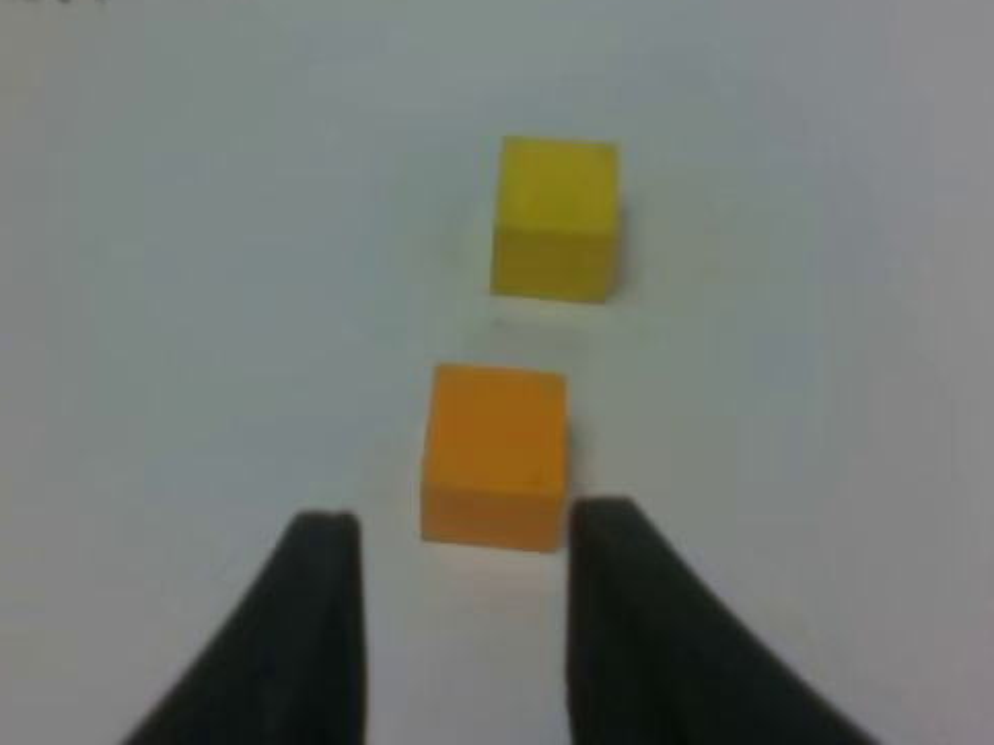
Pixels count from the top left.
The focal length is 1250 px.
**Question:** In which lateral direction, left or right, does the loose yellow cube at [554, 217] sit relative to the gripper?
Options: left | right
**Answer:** right

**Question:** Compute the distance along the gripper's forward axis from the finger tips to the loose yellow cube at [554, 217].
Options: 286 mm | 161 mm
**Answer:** 286 mm

